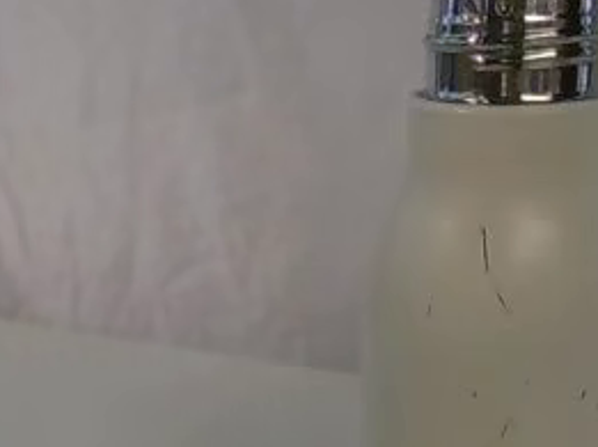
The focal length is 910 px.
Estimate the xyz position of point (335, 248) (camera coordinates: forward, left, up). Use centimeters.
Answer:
(60.5, -2.3, -1.8)

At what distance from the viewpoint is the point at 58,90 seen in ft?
2.191

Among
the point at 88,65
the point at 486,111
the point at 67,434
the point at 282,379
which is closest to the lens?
the point at 486,111

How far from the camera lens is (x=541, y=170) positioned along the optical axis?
200 mm

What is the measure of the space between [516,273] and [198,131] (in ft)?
1.468

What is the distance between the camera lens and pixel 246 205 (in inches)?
24.61

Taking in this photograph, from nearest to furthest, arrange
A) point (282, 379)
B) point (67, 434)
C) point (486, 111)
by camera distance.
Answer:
point (486, 111) → point (67, 434) → point (282, 379)

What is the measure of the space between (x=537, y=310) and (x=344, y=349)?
0.423 m

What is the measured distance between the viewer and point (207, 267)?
2.136ft

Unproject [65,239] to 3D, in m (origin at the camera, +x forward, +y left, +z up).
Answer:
(0.700, 0.184, -0.012)

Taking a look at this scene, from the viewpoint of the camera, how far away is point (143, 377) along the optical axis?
22.65 inches

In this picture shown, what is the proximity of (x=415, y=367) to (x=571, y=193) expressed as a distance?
51 mm

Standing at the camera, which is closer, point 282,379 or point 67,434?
point 67,434

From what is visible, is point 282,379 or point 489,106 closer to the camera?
point 489,106

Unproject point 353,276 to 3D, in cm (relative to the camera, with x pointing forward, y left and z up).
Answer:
(60.3, -3.5, -3.6)

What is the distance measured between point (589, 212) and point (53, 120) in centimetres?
54.0

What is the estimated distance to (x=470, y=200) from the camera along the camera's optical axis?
0.205 metres

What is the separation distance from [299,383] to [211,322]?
0.121 m

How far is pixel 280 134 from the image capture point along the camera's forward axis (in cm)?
60.2

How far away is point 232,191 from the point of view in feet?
2.057

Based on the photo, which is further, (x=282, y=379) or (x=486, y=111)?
(x=282, y=379)

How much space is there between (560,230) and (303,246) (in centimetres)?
41.7

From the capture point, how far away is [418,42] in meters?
0.552
